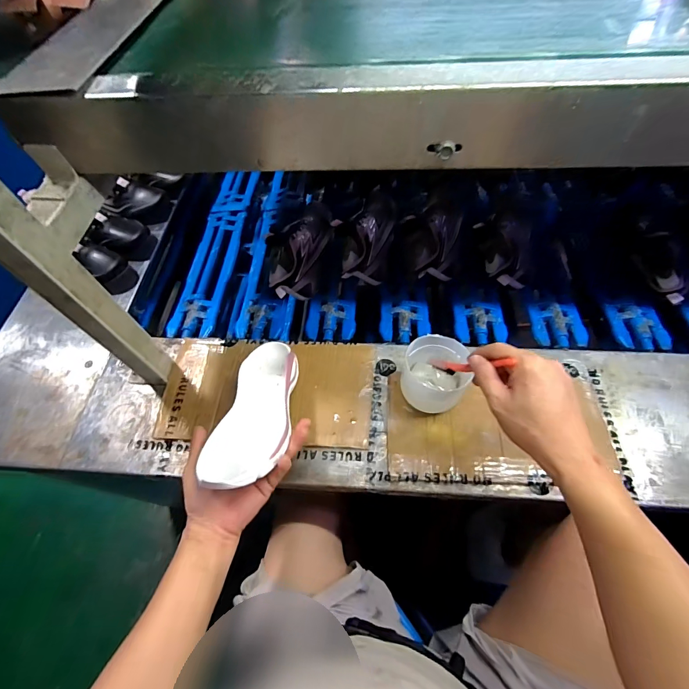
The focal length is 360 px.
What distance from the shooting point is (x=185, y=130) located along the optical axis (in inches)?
13.99

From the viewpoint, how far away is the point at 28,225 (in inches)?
13.75

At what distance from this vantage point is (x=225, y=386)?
583 millimetres

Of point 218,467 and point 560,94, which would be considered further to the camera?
point 218,467

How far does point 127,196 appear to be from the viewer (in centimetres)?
77.1

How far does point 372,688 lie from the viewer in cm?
29.9

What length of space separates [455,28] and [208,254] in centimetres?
62.1

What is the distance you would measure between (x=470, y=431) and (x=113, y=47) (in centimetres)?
63.5

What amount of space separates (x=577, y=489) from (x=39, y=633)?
148.9 cm

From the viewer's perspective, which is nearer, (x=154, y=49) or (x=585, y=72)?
(x=585, y=72)

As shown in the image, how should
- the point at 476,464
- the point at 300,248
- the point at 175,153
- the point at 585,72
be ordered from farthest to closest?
the point at 300,248
the point at 476,464
the point at 175,153
the point at 585,72

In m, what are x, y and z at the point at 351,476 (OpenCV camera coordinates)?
(0.010, 0.187, 0.508)

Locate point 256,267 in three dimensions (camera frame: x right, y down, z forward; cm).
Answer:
(-19.1, -16.7, 77.6)

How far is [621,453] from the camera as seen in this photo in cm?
50.4

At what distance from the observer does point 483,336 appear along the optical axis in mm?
644

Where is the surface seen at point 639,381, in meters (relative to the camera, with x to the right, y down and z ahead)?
(0.457, 0.057, 0.553)

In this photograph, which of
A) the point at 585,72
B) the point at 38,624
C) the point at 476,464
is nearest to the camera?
the point at 585,72

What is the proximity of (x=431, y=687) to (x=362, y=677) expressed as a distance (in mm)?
68

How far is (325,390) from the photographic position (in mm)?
568

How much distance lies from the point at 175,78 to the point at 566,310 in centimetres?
68.6

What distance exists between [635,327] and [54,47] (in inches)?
35.83

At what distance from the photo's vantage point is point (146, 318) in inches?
28.59

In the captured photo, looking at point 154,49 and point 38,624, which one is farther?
point 38,624
